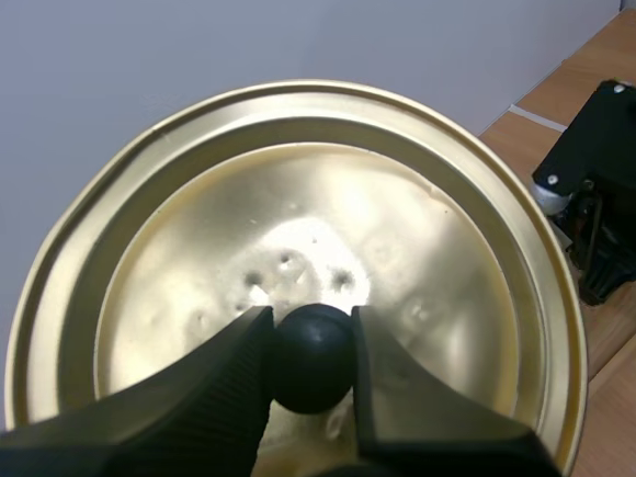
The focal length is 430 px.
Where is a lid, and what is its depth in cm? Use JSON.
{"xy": [286, 195], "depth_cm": 14.7}
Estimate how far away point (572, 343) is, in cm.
13.0
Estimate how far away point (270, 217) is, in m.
0.146
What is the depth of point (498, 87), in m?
0.575
